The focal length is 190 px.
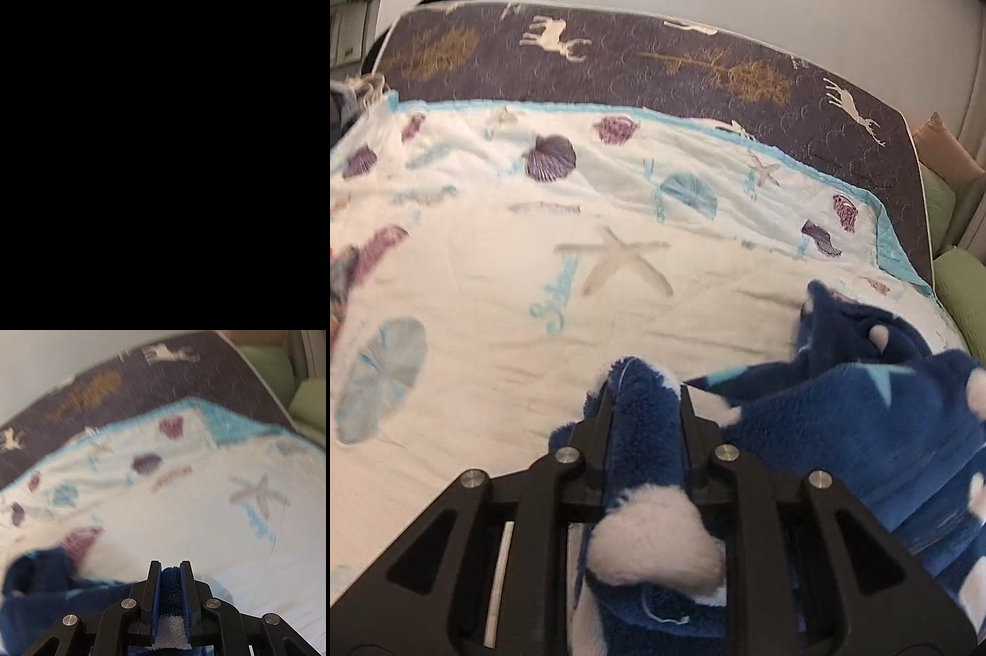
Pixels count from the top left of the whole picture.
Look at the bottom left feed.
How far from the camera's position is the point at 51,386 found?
0.883 m

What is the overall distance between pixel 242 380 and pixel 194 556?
0.771m

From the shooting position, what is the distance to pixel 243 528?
0.238m

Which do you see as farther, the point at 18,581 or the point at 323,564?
the point at 18,581

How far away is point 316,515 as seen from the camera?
0.240 metres

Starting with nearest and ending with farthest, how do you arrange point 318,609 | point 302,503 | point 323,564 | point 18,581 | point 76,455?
point 318,609
point 323,564
point 18,581
point 302,503
point 76,455

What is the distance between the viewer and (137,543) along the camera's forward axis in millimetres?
258

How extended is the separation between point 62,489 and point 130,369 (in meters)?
0.631

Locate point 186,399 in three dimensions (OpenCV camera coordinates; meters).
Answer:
(0.085, -0.359, 0.669)

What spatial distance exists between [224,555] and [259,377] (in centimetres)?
82.4

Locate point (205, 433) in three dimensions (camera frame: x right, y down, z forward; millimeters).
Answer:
(138, -199, 604)

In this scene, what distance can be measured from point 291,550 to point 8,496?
980 millimetres

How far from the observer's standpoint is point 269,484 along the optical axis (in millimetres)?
311

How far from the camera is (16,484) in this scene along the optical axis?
0.700 m

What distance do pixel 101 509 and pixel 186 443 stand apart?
0.357 meters

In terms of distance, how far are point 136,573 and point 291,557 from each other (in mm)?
192

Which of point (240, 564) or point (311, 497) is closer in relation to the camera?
point (240, 564)

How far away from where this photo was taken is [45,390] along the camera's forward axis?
2.903 ft

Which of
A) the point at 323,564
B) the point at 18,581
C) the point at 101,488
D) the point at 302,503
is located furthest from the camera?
the point at 101,488

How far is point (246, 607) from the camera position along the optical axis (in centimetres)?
14.9

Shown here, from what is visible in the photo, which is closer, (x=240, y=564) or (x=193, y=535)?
(x=240, y=564)

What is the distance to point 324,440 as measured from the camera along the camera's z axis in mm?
508

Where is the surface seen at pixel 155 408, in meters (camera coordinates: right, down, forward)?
(-0.030, -0.324, 0.688)
